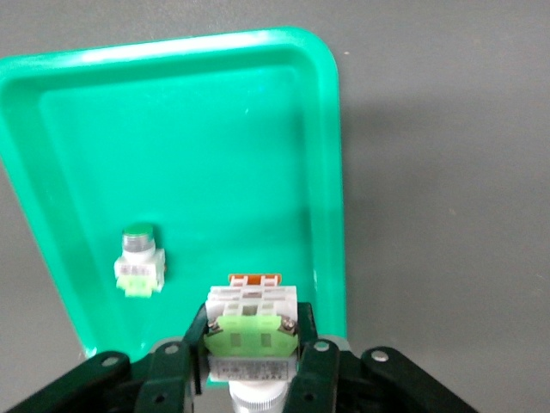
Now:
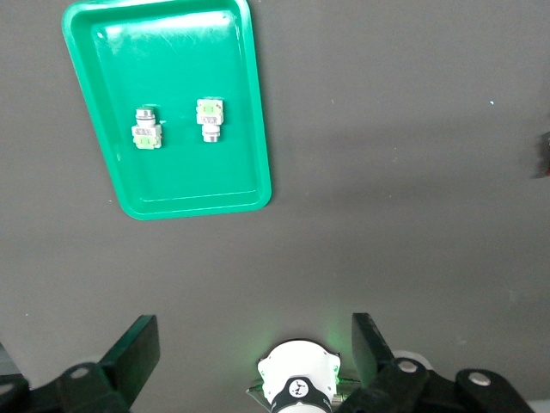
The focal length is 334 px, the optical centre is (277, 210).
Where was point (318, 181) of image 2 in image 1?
[414, 323]
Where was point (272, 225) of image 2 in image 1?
hidden
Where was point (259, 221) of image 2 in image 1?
hidden
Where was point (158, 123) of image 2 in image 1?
[159, 249]
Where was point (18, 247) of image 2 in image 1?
out of view
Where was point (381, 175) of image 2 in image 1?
[513, 314]
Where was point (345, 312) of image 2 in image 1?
out of view
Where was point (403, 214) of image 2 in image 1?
[538, 363]
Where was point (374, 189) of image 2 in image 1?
[498, 332]
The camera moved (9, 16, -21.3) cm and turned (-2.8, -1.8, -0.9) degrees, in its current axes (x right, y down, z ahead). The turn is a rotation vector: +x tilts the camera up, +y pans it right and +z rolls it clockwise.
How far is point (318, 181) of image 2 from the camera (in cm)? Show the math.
In image 1: (414, 323)
Lens distortion: small
Corrected for the turn = (414, 323) rotated by (2.8, 1.8, 0.9) degrees = (423, 309)
Parallax in y = 309 - 181 = 128 px
Pixels from centre = 309 - 210 = 99 px
Depth = (focal length * move down - pixels from centre * move ahead) / parallax = (334 * 16 - 99 * (-21.3)) / 128 = (5344 - (-2108.7)) / 128 = 7452.7 / 128 = 58.2 cm
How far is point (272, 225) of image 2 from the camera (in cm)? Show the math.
In image 1: hidden, so can't triangulate
Estimated depth: about 61.9 cm
